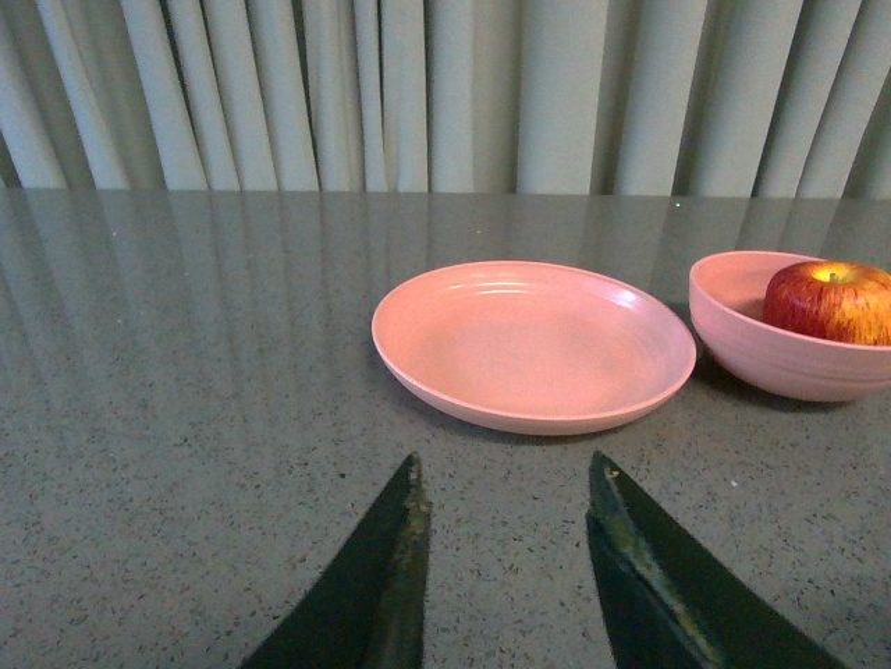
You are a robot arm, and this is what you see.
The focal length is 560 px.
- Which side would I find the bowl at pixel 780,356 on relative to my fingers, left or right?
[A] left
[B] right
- [B]
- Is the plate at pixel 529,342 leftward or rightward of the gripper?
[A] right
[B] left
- [A]
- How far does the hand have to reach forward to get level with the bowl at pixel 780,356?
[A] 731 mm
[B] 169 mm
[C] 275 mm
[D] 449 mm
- [B]
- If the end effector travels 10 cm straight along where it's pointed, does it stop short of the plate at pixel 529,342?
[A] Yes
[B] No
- [A]
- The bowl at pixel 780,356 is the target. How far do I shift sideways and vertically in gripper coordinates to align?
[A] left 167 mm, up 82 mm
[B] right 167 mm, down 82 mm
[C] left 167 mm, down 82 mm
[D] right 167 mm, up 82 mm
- [B]
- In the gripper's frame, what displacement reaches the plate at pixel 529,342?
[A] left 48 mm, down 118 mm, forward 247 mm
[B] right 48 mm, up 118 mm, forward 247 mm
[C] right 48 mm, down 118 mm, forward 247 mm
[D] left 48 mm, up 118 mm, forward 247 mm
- [C]
